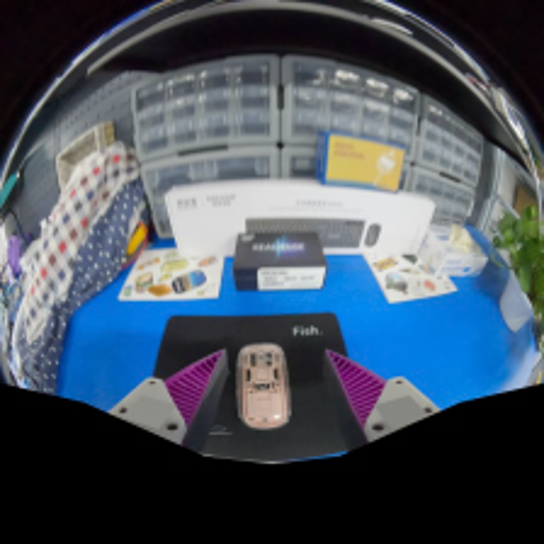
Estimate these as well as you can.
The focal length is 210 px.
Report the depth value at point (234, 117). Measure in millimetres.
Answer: Depth: 298 mm.
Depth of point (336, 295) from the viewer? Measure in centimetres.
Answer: Its depth is about 34.2 cm.
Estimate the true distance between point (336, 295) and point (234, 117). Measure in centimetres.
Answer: 35.8 cm or so.
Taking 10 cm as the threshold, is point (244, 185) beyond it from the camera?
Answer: yes
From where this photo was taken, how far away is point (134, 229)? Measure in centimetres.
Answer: Depth: 39.0 cm.
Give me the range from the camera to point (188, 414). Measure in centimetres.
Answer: Roughly 7.7 cm from the viewpoint.
